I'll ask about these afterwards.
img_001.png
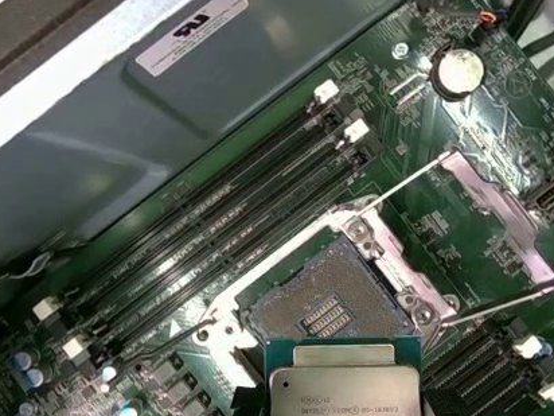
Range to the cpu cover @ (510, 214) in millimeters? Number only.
206

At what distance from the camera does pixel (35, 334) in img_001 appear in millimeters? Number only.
244

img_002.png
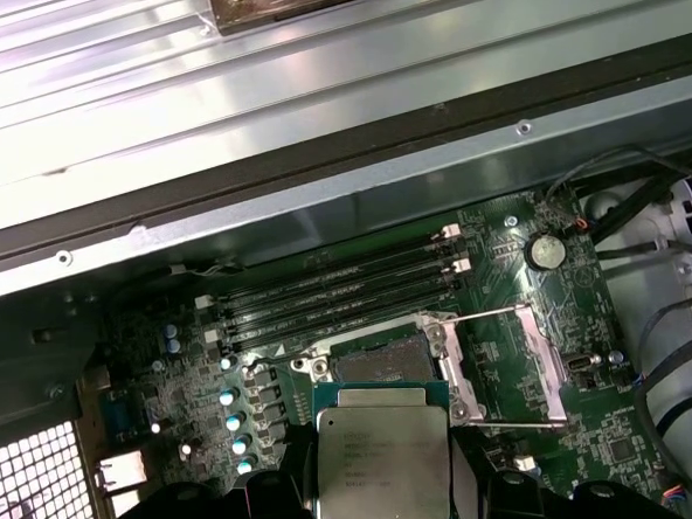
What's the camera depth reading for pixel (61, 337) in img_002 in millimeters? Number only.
211

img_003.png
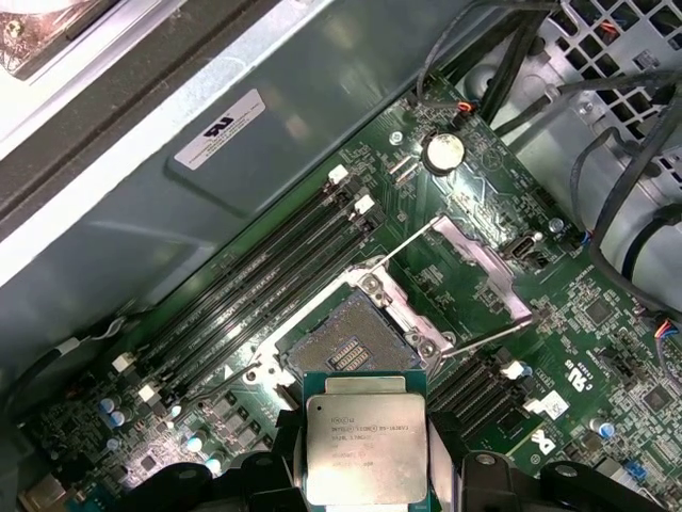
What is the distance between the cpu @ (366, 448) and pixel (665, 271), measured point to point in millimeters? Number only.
214

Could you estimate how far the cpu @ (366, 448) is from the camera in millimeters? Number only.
146

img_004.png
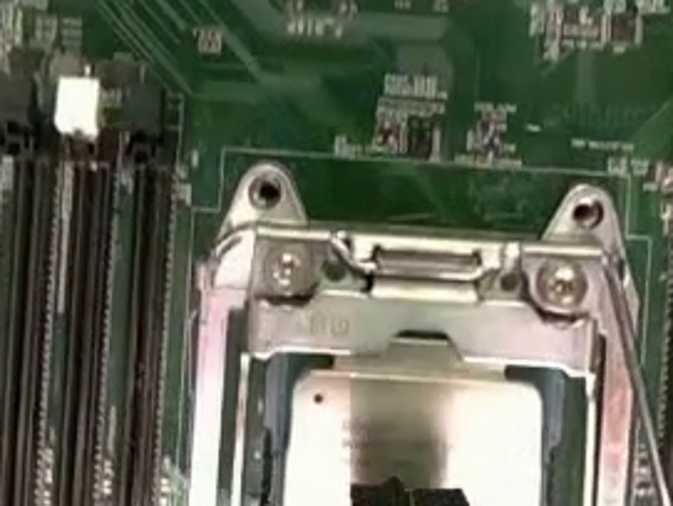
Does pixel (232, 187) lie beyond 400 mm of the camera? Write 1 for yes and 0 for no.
0

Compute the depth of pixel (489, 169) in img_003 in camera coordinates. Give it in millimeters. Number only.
233

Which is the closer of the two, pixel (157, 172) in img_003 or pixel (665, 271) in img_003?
pixel (157, 172) in img_003

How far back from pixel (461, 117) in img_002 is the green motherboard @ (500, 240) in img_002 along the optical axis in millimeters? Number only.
146

